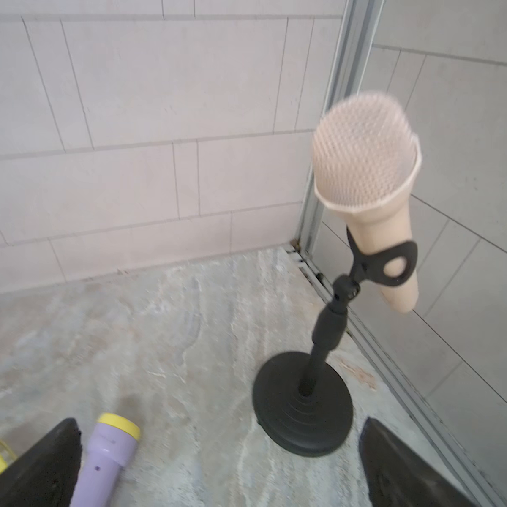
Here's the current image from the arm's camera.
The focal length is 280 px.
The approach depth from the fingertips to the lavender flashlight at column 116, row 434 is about 11.8 cm.
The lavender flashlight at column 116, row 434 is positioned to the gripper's left.
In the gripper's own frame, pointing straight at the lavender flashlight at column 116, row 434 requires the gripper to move down.
